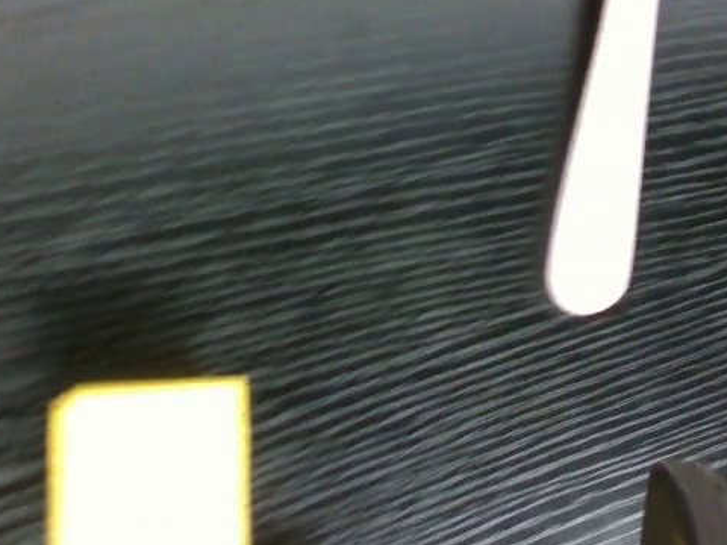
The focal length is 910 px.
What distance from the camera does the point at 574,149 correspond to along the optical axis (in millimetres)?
285

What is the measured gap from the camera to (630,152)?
0.29 metres

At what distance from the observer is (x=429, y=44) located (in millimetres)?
278

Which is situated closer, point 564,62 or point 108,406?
point 108,406

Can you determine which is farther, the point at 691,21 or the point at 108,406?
the point at 691,21

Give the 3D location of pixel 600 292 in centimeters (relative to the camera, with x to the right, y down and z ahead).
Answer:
(7.3, 0.6, 28.3)

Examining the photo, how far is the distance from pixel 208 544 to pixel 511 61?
0.568 ft

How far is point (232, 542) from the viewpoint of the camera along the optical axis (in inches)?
7.81

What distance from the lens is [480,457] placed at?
0.26m

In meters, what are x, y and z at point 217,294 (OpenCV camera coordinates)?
(-0.039, 0.006, 0.244)

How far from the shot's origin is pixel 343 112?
10.43 inches

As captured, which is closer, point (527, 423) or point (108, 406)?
point (108, 406)

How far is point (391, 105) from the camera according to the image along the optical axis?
27.0cm

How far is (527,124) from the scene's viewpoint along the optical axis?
0.935ft

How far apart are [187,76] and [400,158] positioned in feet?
0.21

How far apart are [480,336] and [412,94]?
7.5 cm

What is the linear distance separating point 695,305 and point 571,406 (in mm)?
57

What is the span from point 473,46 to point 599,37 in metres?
0.04

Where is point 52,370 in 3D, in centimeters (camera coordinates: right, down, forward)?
(-7.7, 2.4, 22.7)

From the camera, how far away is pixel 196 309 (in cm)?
24.1

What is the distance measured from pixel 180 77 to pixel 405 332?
94mm
